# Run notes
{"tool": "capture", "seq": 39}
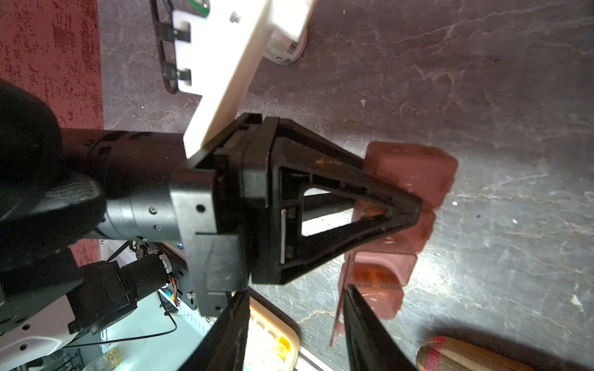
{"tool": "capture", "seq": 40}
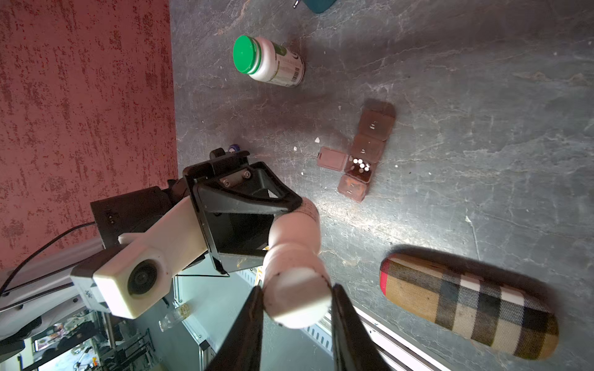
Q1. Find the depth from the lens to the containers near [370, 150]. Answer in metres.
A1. 0.272 m

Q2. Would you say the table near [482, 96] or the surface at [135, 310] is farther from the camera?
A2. the table near [482, 96]

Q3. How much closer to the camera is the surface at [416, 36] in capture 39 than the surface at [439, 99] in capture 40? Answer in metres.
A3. 0.067 m

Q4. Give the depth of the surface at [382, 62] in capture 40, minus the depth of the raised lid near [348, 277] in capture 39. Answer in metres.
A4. 0.145 m

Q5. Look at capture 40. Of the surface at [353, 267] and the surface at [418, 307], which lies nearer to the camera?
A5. the surface at [418, 307]

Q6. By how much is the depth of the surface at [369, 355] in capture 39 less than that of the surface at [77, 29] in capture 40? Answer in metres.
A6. 0.421 m

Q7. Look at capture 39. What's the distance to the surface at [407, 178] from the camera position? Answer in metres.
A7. 0.104 m

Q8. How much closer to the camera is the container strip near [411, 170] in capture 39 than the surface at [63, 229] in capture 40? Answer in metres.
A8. 0.449 m

